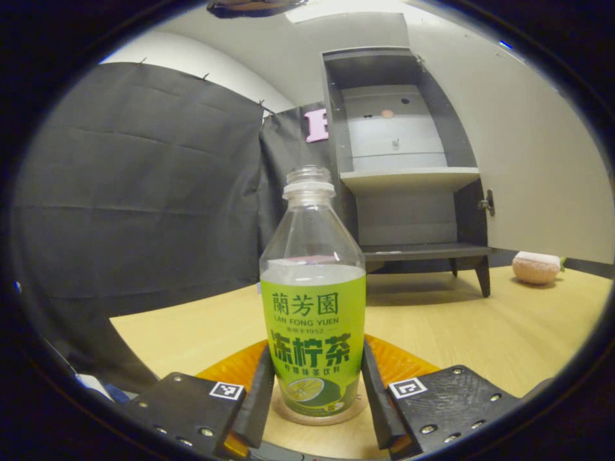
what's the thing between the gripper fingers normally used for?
holding a drink
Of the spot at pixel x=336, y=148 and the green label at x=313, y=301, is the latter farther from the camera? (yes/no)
No.
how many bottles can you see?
just one
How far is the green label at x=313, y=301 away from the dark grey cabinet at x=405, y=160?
78.1 cm.
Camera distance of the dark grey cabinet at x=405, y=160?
68.5 cm.
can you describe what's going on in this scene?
a wide-angle view shows a gripper around a clear plastic bottle with a green label, on a light wooden table. behind it there's a grey cabinet standing open, with a dark curtain hanging to the left. a round pinkish object sits on the table over on the right.
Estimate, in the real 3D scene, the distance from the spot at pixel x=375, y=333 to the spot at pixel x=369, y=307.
14.2 cm.
